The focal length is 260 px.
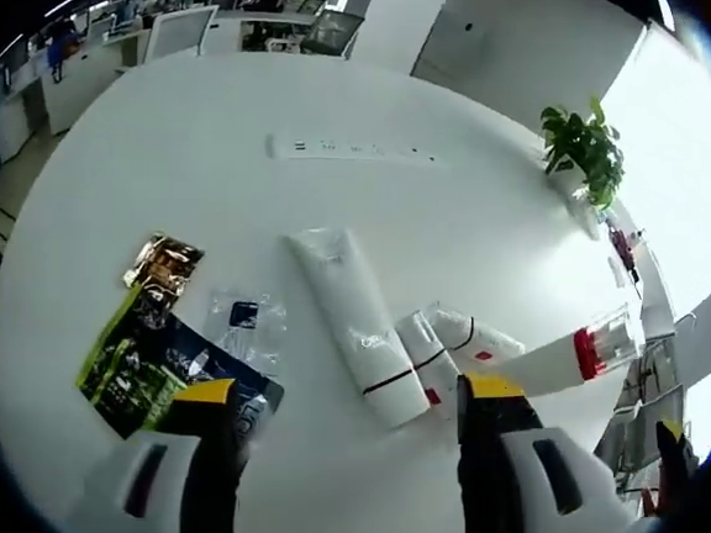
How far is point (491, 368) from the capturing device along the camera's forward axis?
20.1 centimetres

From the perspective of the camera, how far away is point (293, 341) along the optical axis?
194mm

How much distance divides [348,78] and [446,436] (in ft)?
2.433

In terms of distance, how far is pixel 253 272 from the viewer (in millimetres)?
213

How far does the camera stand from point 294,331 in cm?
19.8

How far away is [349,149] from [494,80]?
110.88 inches

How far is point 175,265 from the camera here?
189mm

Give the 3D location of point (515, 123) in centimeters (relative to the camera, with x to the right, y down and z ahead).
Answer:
(83.0, -72.7, 100.7)

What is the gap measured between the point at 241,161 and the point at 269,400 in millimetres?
266

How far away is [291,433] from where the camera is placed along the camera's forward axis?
0.512ft

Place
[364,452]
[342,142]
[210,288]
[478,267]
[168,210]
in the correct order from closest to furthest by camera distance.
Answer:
[364,452] → [210,288] → [168,210] → [478,267] → [342,142]

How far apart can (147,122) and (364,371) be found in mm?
474

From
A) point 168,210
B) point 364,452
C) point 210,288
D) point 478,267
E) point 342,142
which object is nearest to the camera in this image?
point 364,452

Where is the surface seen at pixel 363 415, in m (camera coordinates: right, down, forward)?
(0.007, 0.115, 0.178)

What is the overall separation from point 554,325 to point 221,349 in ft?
1.392

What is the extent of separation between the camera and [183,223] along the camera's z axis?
21.3 centimetres

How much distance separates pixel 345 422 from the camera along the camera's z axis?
0.171 metres

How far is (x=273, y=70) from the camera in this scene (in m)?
0.469

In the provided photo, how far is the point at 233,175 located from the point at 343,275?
177mm

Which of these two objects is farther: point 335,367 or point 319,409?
point 335,367

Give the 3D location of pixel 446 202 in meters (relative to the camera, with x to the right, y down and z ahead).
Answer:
(0.132, -0.092, 0.354)

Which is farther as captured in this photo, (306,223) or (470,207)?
(470,207)

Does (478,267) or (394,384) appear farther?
(478,267)
